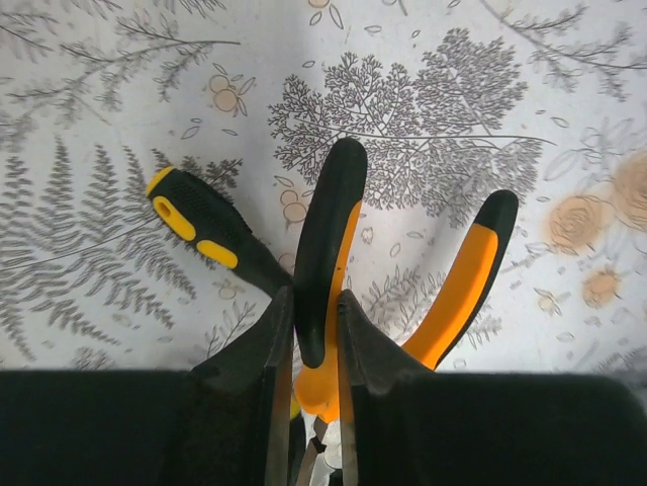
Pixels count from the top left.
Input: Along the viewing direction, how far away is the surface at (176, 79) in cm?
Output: 17.5 cm
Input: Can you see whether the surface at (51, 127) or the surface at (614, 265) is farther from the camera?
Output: the surface at (614, 265)
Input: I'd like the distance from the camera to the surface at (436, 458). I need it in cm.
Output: 3.0 cm
